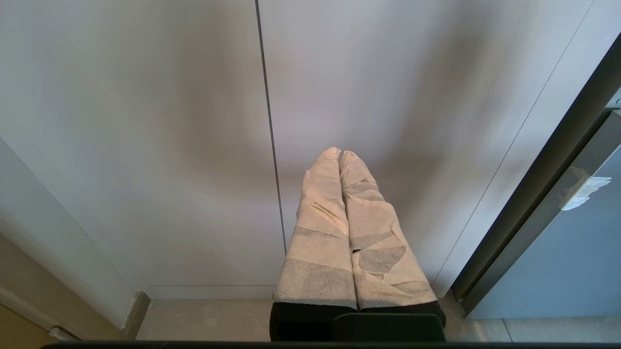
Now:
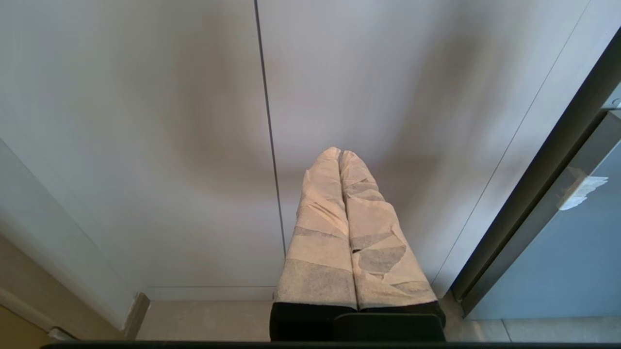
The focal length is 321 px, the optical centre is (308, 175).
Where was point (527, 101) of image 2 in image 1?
[529, 101]
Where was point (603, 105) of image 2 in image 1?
[607, 105]
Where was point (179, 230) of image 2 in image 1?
[179, 229]
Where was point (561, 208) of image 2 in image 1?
[563, 209]
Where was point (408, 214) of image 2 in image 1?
[409, 215]
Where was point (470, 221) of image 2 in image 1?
[471, 221]
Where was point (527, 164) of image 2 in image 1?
[528, 164]
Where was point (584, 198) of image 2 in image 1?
[587, 198]
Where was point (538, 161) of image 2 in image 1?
[540, 161]
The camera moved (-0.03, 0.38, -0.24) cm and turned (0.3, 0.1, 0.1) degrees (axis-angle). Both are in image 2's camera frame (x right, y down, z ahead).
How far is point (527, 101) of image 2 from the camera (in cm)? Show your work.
Match in image 1: (529, 101)
Lens distortion: small
Without the rotation = (529, 101) rotated by (-0.3, -0.1, -0.1) degrees = (528, 102)
Parallax in x = 528 - 527 = 1 px, too small to triangulate
Depth by eye ≈ 55.0 cm
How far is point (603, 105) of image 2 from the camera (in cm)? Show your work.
Match in image 1: (607, 105)
Lens distortion: small
Without the rotation = (607, 105) rotated by (-0.3, -0.1, -0.1) degrees = (605, 106)
Parallax in x = 605 - 603 = 2 px, too small to triangulate
Depth by eye ≈ 53.9 cm
